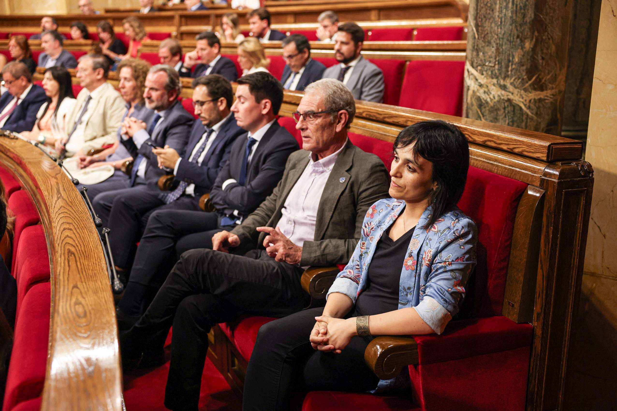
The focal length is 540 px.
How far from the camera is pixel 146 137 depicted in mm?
2342

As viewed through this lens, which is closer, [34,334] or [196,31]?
[34,334]

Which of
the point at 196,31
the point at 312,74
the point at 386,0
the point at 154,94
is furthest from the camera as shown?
the point at 196,31

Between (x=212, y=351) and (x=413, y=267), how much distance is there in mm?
842

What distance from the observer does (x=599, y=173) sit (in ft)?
4.37

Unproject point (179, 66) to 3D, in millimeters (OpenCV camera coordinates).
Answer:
(-1044, -1122, 4379)

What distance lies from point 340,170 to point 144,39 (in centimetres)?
474

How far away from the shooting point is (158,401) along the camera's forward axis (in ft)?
4.71

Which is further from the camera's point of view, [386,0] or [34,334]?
[386,0]

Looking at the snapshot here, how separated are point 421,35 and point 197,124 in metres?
2.43

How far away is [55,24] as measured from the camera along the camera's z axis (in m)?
6.38

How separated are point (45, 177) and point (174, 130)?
0.98 m

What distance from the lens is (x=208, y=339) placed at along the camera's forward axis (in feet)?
5.37

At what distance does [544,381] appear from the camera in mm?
1090

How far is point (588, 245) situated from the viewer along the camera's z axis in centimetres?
136

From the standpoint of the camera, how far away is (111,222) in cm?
204

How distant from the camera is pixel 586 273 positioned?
137 centimetres

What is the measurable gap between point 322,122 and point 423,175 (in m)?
0.49

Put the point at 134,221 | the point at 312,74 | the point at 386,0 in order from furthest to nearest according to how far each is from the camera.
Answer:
the point at 386,0 → the point at 312,74 → the point at 134,221

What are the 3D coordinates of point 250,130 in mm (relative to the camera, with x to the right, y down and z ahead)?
(-201, -262, 1888)

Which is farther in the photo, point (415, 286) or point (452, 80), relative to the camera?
point (452, 80)

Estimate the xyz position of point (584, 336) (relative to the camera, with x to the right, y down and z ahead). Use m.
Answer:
(0.70, 0.33, 1.37)

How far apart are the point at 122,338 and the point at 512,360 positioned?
1.03m
